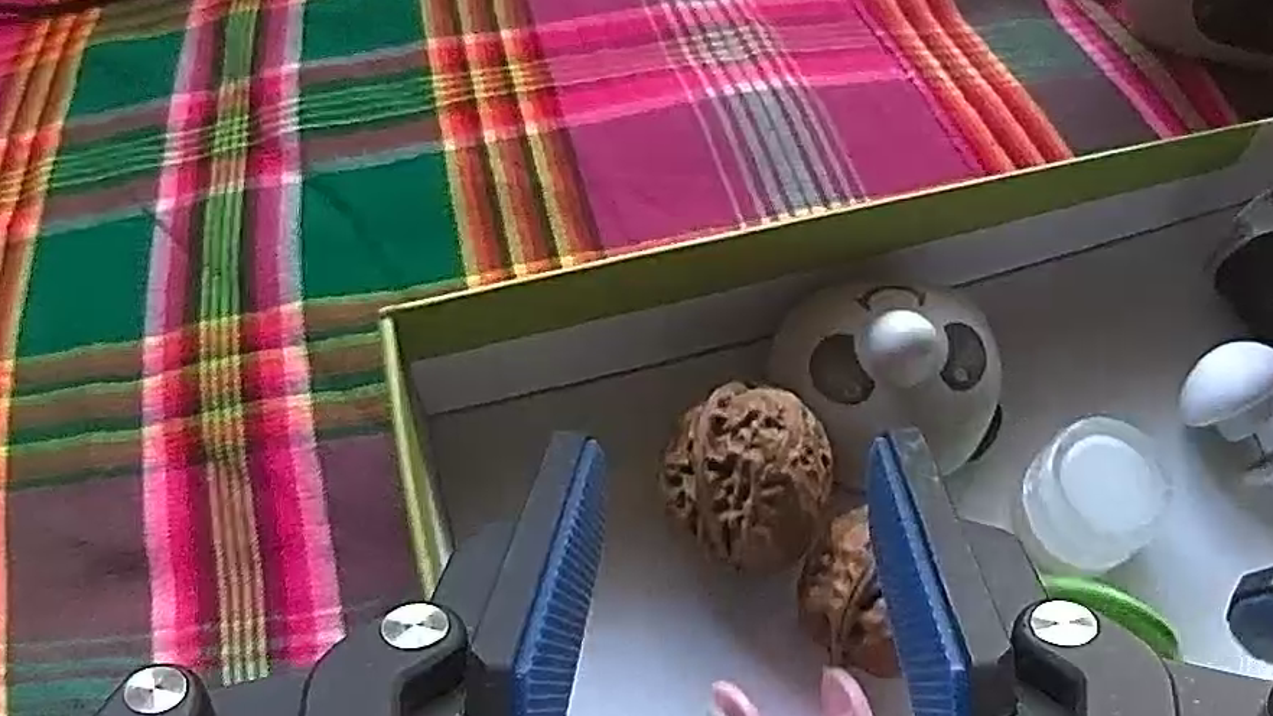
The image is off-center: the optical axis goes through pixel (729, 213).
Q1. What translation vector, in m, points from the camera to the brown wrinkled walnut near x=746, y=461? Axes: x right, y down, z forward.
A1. (0.002, 0.036, 0.133)

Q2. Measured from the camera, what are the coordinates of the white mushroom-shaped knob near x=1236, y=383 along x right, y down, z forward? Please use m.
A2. (0.103, 0.032, 0.160)

